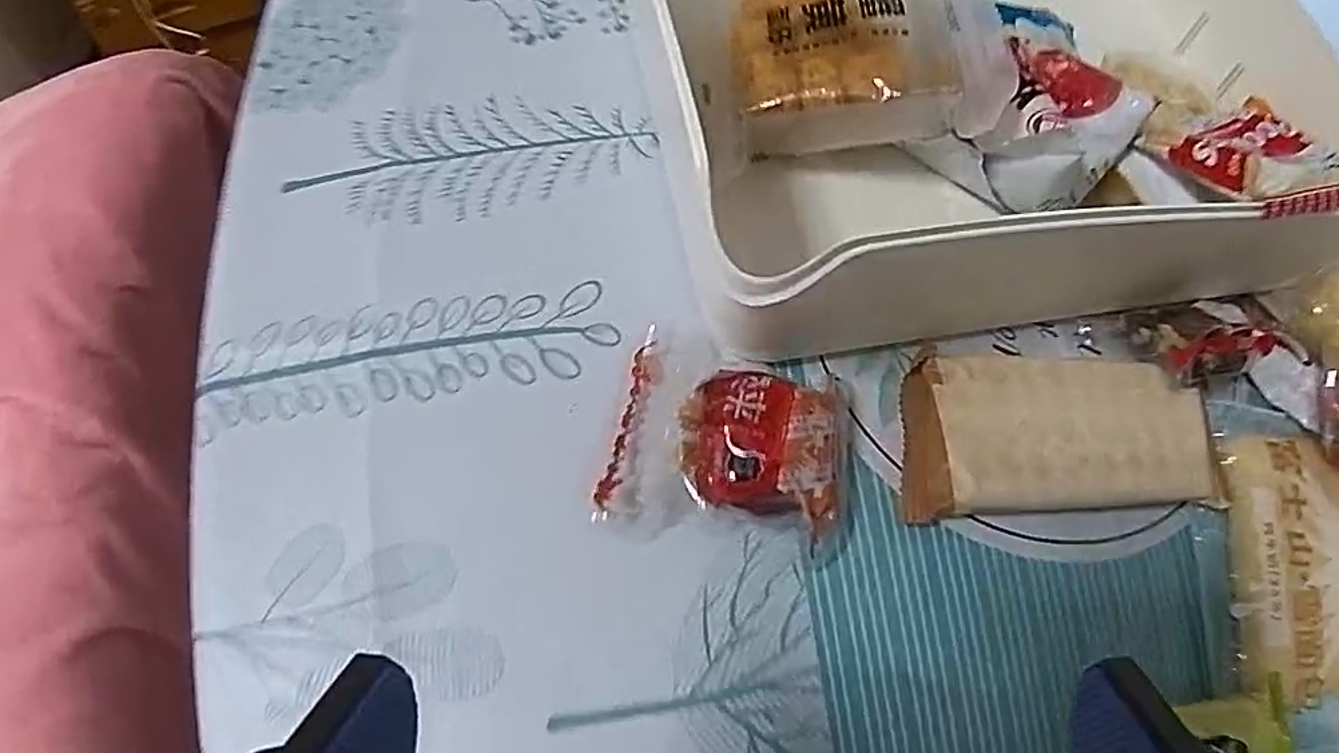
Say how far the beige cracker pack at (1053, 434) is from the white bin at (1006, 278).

around 2.3 in

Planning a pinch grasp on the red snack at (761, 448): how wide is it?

around 2.0 in

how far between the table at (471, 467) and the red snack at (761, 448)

around 3.8 in

